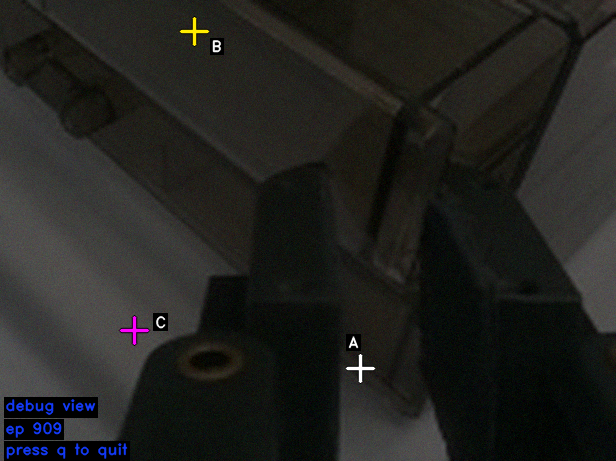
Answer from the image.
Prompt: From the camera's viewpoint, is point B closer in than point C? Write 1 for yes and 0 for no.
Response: 1

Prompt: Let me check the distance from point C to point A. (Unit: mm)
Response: about 51mm

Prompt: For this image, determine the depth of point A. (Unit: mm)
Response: about 179mm

